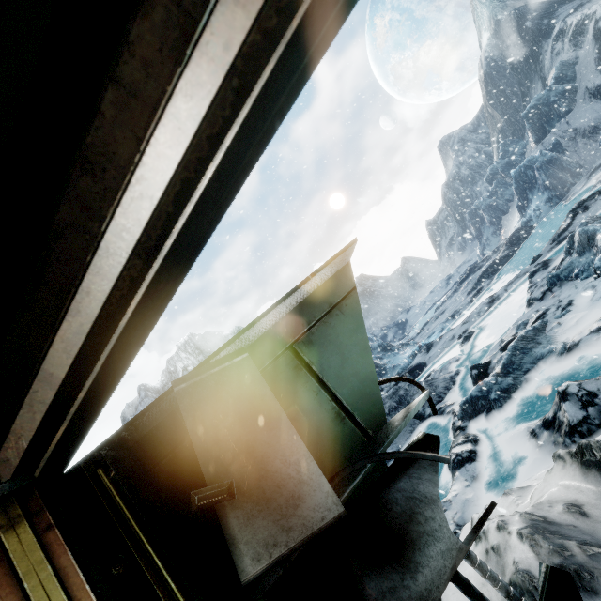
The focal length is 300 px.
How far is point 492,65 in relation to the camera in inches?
2051

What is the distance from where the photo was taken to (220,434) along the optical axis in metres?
0.98

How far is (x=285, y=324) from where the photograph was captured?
1353 millimetres

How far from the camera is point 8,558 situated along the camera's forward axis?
0.63 meters

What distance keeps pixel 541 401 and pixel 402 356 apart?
2058 cm

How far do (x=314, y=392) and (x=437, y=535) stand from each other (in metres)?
0.60

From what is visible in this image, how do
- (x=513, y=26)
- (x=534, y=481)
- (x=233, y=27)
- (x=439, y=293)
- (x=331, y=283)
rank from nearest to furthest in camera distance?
1. (x=233, y=27)
2. (x=331, y=283)
3. (x=534, y=481)
4. (x=513, y=26)
5. (x=439, y=293)

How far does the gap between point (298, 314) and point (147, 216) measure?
3.00ft

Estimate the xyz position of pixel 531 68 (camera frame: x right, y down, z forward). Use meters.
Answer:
(35.15, -35.43, 45.81)

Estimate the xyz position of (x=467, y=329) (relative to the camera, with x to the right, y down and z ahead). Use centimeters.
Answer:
(1050, 180, 1892)

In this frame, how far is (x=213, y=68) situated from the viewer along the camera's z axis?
1.44 ft

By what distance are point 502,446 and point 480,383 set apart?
2614mm

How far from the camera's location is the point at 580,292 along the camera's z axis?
9.57 m

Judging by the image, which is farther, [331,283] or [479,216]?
[479,216]

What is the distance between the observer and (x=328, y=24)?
477 millimetres

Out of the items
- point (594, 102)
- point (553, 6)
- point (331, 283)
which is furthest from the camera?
point (553, 6)

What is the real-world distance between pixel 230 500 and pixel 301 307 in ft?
2.56

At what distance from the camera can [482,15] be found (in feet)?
178

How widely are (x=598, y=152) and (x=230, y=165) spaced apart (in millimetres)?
44693

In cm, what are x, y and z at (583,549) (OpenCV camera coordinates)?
(239, 210, 253)

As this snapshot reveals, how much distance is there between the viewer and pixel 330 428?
3.89 feet

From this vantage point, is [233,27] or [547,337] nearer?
[233,27]

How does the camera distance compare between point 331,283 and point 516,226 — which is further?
point 516,226
